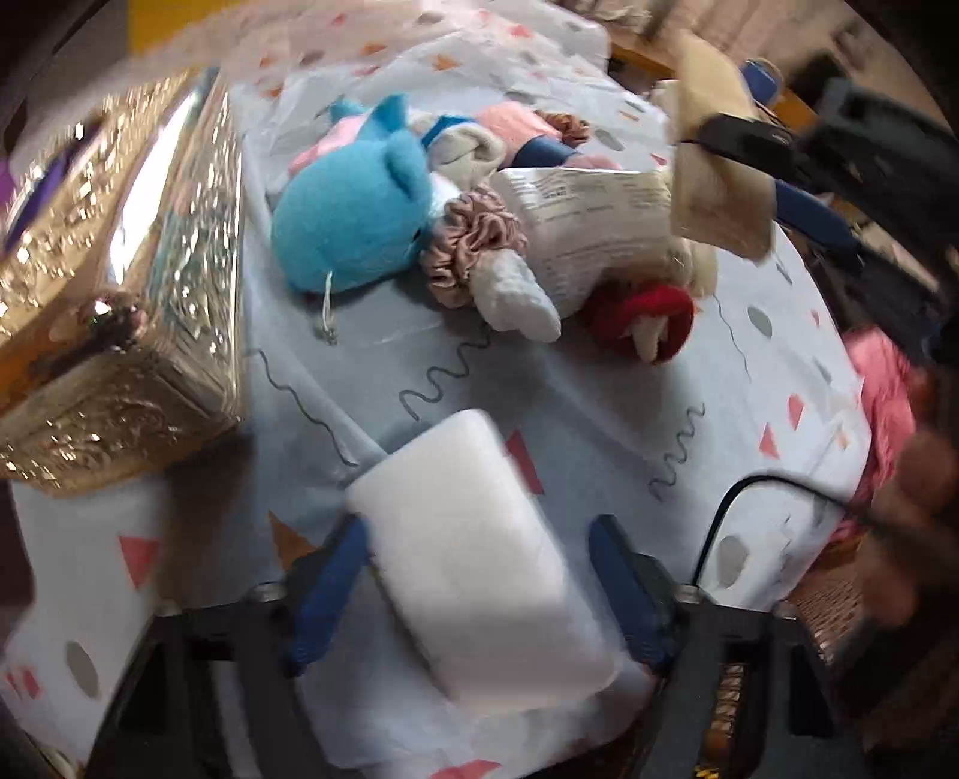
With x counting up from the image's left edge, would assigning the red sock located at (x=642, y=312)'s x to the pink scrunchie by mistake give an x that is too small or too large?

too large

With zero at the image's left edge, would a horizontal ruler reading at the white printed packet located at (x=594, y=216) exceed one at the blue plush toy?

yes

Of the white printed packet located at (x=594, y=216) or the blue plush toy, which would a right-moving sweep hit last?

the white printed packet

